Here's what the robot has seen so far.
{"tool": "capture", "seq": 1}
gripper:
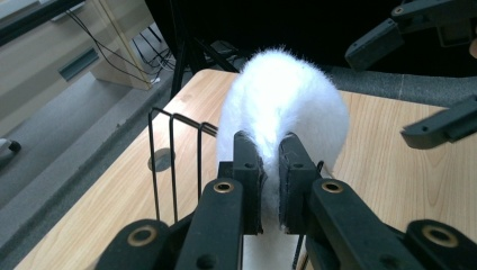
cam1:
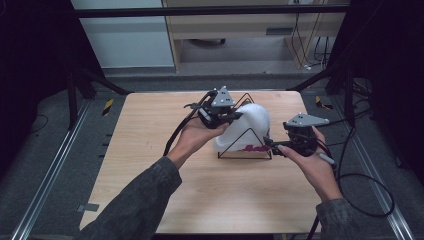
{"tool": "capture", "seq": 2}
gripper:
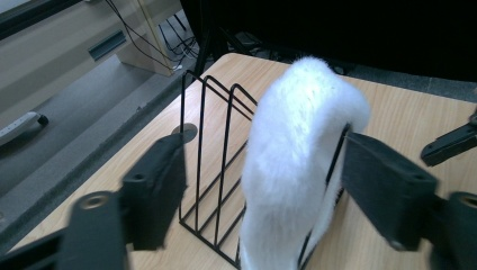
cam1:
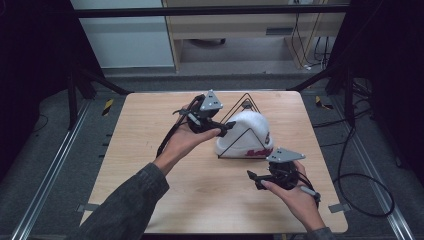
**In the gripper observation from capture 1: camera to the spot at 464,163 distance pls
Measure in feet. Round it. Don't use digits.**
One foot

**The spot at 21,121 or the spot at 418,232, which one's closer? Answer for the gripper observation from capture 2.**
The spot at 418,232

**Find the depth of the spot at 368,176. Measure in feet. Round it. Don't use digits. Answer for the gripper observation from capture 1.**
One foot

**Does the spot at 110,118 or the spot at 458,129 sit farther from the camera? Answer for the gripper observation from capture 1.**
The spot at 110,118

